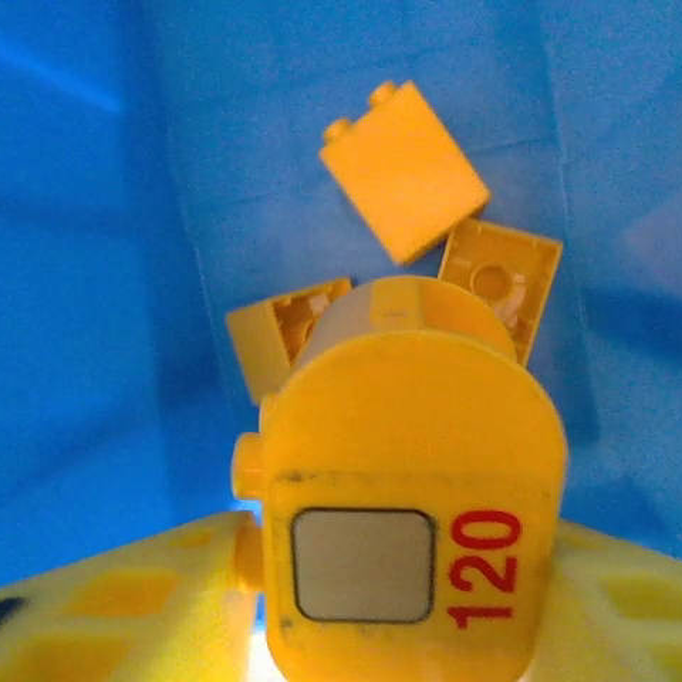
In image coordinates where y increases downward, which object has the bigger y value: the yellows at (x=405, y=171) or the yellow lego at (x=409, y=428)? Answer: the yellow lego
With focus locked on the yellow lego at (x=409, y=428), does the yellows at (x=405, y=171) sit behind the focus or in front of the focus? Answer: behind the focus
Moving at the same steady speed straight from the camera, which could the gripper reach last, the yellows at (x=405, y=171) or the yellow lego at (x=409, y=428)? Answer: the yellows
